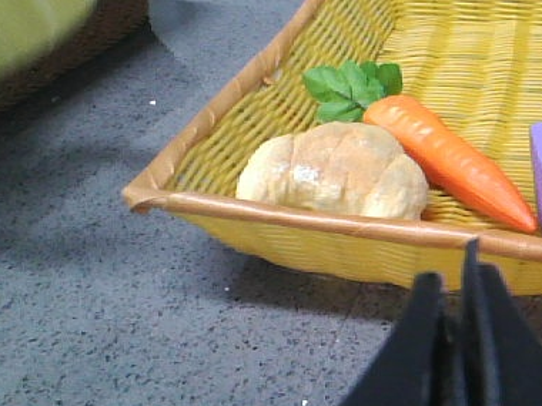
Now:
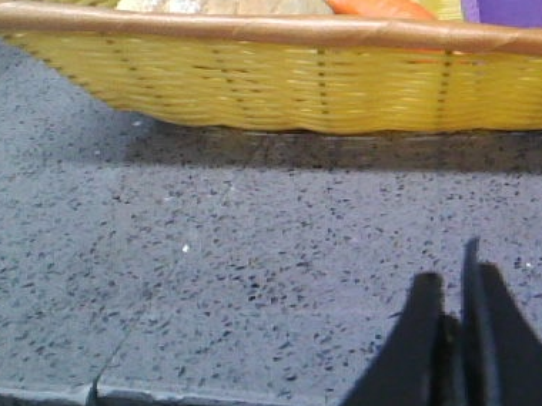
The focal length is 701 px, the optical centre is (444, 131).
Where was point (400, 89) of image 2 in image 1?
hidden
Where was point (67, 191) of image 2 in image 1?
[206, 331]
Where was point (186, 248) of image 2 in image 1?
[304, 403]
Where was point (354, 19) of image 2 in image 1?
[449, 225]
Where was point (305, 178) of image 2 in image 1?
hidden
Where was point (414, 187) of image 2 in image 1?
hidden
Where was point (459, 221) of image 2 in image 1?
hidden
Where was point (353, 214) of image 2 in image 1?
hidden
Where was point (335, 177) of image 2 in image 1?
hidden
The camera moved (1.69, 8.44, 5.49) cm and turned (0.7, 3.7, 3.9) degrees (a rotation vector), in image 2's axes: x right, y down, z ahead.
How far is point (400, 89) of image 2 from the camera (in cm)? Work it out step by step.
Match in image 1: hidden, so can't triangulate
Depth by eye ≈ 26.8 cm
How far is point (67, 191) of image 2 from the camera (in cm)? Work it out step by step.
Match in image 1: (206, 331)
Lens distortion: small
Without the rotation = (206, 331) rotated by (-0.7, -3.7, -3.9) degrees = (168, 363)
Disparity in y = 363 - 191 = 172 px
Pixels from centre = 363 - 131 = 232 px
Depth = (focal length · move down - pixels from centre · move ahead) / disparity = (701 · 8.44 - 232 · 5.49) / 172 = (5916.44 - 1273.68) / 172 = 4642.76 / 172 = 27.0 cm
